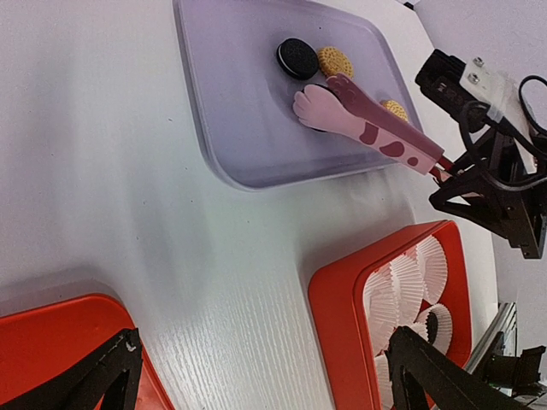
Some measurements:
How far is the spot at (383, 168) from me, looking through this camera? 31.2 cm
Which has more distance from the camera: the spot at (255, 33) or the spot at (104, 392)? The spot at (255, 33)
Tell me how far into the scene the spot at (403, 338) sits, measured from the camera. 8.3 cm
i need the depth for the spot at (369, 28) 36.6 cm
